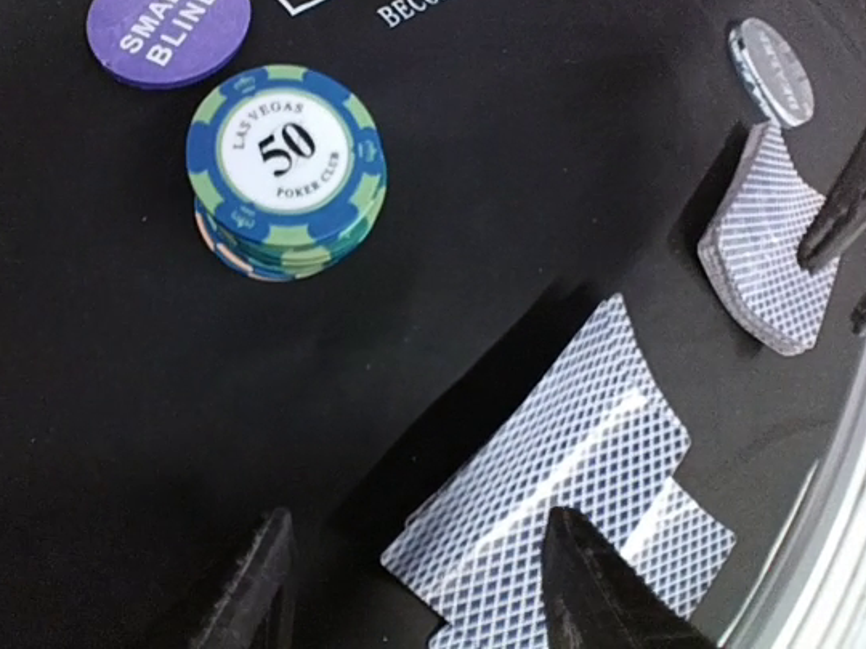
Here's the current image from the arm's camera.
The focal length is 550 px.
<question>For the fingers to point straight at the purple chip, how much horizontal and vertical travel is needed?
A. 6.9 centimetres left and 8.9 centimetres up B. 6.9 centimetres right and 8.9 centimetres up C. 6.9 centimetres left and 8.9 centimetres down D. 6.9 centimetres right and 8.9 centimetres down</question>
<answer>A</answer>
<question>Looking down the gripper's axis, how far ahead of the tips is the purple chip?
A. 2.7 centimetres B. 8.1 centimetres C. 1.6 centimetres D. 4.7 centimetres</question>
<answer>B</answer>
